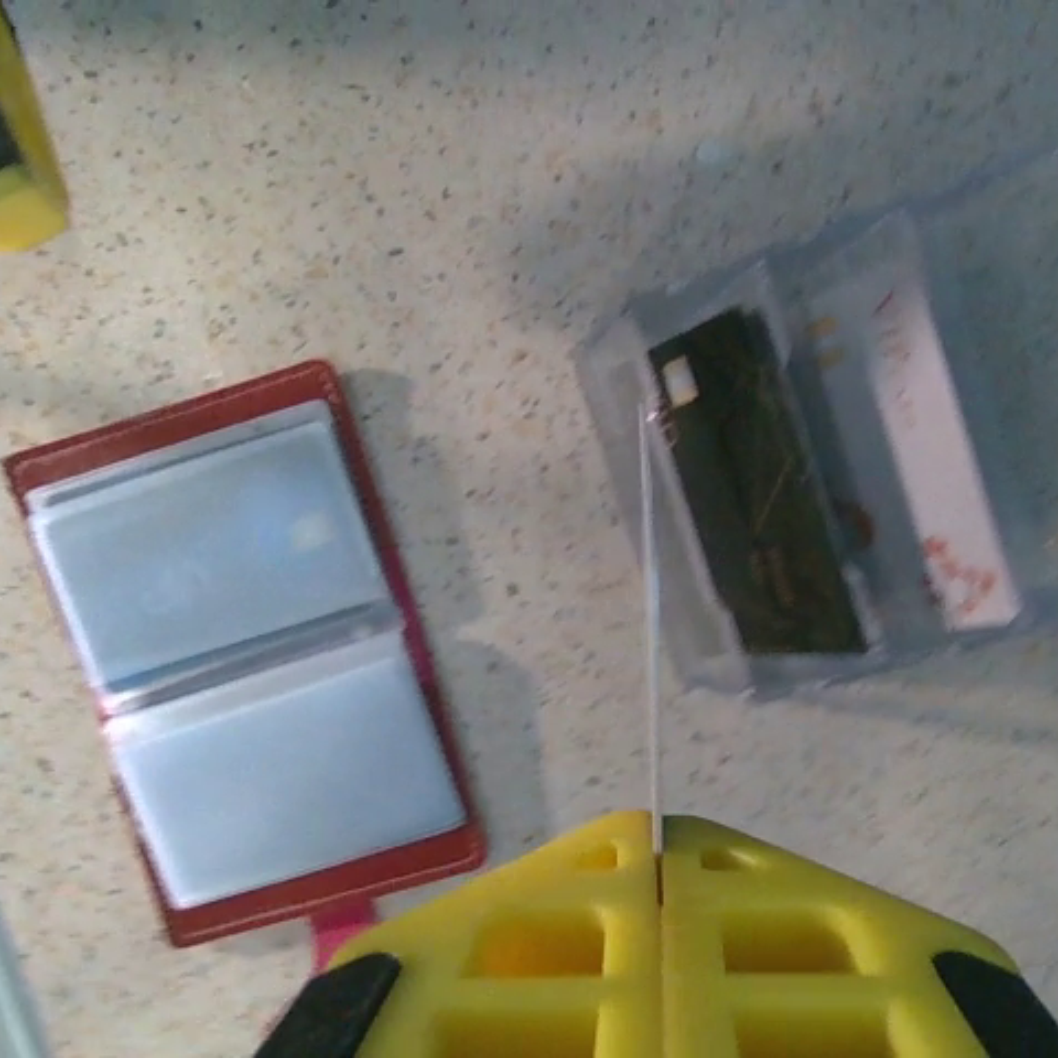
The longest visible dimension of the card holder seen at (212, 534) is 6.1 inches.
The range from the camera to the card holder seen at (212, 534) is 9.8 inches.
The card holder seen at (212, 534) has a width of 3.9 inches.
